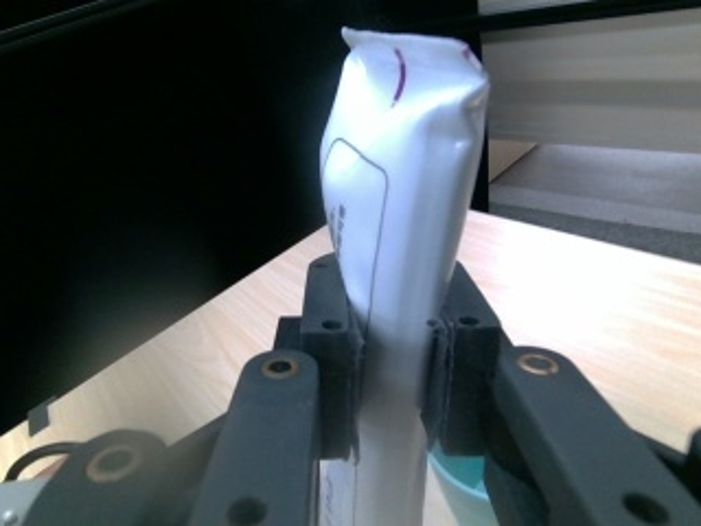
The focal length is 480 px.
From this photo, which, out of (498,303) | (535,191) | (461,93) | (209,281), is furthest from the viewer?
(535,191)

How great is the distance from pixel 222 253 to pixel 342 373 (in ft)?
4.55

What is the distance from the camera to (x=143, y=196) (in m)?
1.22

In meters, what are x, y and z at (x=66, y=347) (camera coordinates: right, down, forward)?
(-0.735, 0.218, 1.208)

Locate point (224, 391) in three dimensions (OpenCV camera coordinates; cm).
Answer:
(-12.2, 12.4, 45.9)

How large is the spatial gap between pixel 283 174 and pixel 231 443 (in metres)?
1.46

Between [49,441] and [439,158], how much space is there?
54.8cm

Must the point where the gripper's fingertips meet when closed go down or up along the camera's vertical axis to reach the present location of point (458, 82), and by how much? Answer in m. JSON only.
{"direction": "up", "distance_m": 0.033}

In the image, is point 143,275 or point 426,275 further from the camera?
point 143,275

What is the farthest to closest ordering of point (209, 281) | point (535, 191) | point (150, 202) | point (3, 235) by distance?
1. point (535, 191)
2. point (209, 281)
3. point (150, 202)
4. point (3, 235)

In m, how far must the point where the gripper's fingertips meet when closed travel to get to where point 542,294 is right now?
0.38

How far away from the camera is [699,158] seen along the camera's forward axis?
5.243ft

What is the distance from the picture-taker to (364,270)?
8.1cm

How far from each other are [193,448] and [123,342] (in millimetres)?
1389

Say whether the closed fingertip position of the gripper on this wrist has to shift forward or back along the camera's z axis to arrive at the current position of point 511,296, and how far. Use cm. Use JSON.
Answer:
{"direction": "forward", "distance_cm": 34.3}

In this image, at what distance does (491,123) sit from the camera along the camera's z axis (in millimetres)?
1714

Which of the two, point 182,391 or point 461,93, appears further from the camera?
point 182,391

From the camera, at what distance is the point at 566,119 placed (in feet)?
4.95

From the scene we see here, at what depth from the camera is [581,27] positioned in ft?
4.37

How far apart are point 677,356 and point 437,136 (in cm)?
37.2

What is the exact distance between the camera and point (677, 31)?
3.874ft

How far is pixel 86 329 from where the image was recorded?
48.27 inches

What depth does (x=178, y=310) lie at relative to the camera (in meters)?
1.37

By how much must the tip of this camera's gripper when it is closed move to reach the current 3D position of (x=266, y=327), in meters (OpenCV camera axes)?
(-0.099, 0.065, 0.411)

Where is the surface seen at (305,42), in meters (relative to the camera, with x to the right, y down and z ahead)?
(-0.133, -0.649, 1.393)

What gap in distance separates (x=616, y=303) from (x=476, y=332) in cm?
39.5

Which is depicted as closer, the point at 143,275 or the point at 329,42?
the point at 143,275
